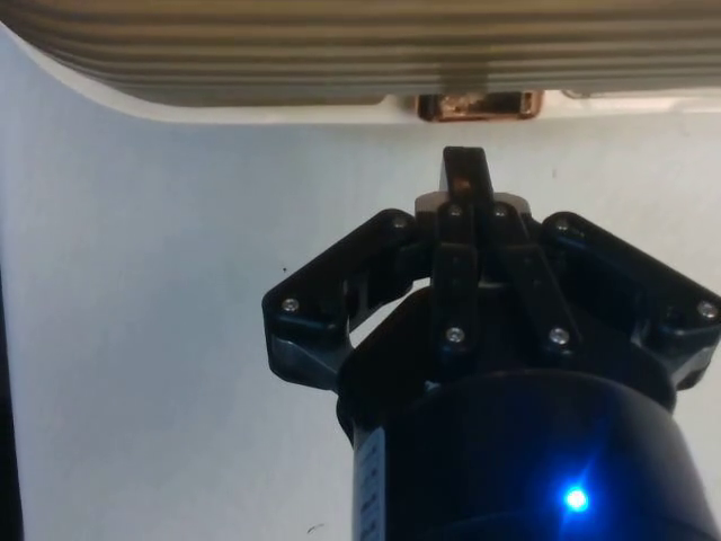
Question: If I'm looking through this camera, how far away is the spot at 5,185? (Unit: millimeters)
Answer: It's about 423 millimeters away.

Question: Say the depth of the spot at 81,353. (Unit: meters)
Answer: The depth is 0.468 meters.

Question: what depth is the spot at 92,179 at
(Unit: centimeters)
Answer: It's 41.7 centimeters away.

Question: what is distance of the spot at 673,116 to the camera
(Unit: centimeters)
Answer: Somewhere near 39.1 centimeters.

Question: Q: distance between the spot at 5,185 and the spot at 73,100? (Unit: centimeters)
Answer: It comes to 7.3 centimeters.

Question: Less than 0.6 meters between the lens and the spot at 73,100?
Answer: yep

